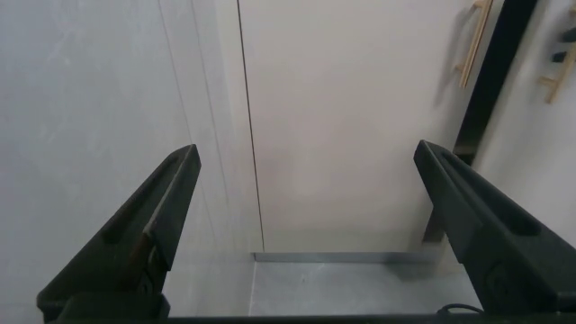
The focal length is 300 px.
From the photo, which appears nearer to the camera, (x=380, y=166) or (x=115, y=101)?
(x=115, y=101)

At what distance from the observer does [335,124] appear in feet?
2.03

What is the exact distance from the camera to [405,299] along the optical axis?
779mm

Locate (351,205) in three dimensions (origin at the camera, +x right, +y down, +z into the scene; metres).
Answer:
(0.162, 0.100, 0.747)

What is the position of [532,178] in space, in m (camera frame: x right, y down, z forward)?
(0.558, 0.028, 0.663)

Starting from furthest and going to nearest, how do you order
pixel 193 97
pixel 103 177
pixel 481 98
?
pixel 481 98
pixel 193 97
pixel 103 177

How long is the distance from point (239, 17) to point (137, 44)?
28.3cm

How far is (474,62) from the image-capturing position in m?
0.52

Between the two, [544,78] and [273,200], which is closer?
[544,78]

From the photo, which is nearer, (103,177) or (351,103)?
(103,177)

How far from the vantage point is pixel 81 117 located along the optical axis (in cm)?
20.5

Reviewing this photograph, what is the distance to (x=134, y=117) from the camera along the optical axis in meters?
0.27

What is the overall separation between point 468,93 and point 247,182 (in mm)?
496

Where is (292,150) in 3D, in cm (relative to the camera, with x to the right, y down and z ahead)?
(1.0, -3.5, 66.8)

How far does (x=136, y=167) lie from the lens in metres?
0.27

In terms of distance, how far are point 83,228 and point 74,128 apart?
0.234 feet

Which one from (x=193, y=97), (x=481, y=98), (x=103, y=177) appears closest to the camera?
(x=103, y=177)

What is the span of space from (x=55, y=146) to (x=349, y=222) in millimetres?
696

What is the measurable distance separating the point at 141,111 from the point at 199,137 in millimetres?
145

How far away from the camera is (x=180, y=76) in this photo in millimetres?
358

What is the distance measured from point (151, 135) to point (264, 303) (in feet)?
2.00

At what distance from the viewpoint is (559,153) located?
0.63m

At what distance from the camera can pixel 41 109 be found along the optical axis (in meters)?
0.18
